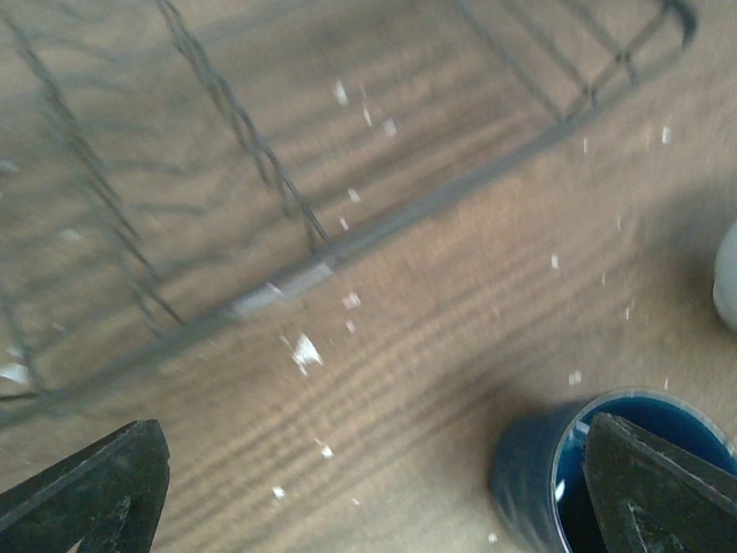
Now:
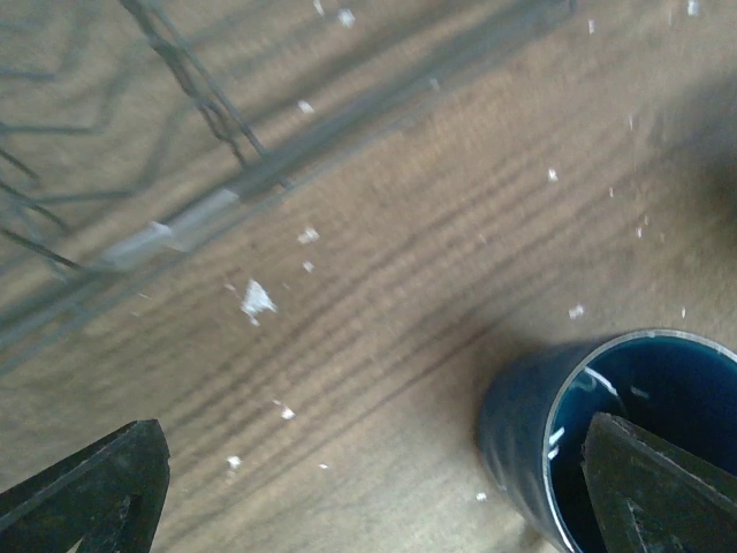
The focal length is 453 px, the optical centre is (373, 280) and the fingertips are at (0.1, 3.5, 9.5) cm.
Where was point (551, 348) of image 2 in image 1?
[552, 406]
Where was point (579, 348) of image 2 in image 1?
[580, 404]
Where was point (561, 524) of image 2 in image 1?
[567, 546]
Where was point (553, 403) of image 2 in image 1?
[557, 447]
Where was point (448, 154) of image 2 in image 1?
[469, 241]
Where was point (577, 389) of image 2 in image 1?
[574, 444]
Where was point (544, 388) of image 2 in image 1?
[547, 437]
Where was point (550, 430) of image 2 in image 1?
[555, 474]
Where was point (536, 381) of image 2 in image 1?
[540, 431]
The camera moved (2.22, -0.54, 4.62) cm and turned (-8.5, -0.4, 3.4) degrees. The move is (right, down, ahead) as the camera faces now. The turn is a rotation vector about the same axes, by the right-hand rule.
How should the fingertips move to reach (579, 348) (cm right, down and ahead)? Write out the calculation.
Same point in image 1: (580, 404)
Lens distortion: small
With the camera's turn undone = (580, 404) rotated by (8.5, 0.4, -3.4) degrees = (583, 322)
Shift in y = 322 - 348 = -26 px
Pixels from centre = 322 - 280 = 42 px
Depth = (focal length * move down - pixels from centre * move ahead) / shift = (453 * (-0.54) - 42 * 4.62) / (-26) = (-244.62 - 194.04) / (-26) = -438.66 / (-26) = 16.9 cm
Right of the camera = (x - centre x) * depth / focal length = (579 - 373) * 16.9 / 453 = 7.7 cm
Down from the camera = (y - centre y) * depth / focal length = (348 - 280) * 16.9 / 453 = 2.5 cm
From the fingertips = (right, down, depth) - fingertips = (7.7, 2.5, 16.9) - (0.1, 3.5, 9.5) = (7.6, -1.0, 7.4) cm
Is that point where the fingertips would close? no
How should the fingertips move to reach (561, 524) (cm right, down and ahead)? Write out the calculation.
Same point in image 1: (567, 546)
Lens distortion: small
With the camera's turn undone = (567, 546) rotated by (8.5, 0.4, -3.4) degrees = (570, 452)
Shift in y = 452 - 524 = -72 px
Pixels from centre = 452 - 280 = 172 px
Depth = (focal length * move down - pixels from centre * move ahead) / shift = (453 * (-0.54) - 172 * 4.62) / (-72) = (-244.62 - 794.64) / (-72) = -1039.26 / (-72) = 14.4 cm
Right of the camera: about 6.1 cm
Down from the camera: about 7.9 cm
From the fingertips = (right, down, depth) - fingertips = (6.1, 7.9, 14.4) - (0.1, 3.5, 9.5) = (6.0, 4.4, 4.9) cm
Is that point where the fingertips would close? no
